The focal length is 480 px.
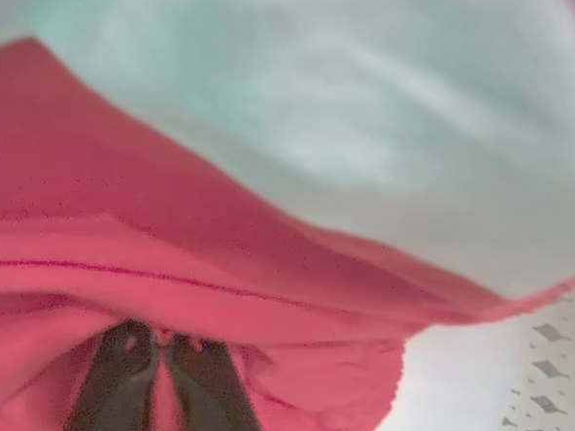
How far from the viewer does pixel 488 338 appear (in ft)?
0.602

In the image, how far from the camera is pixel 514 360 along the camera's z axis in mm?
183

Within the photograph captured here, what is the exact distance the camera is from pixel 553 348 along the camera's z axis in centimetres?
17.3

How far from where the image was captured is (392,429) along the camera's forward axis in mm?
192
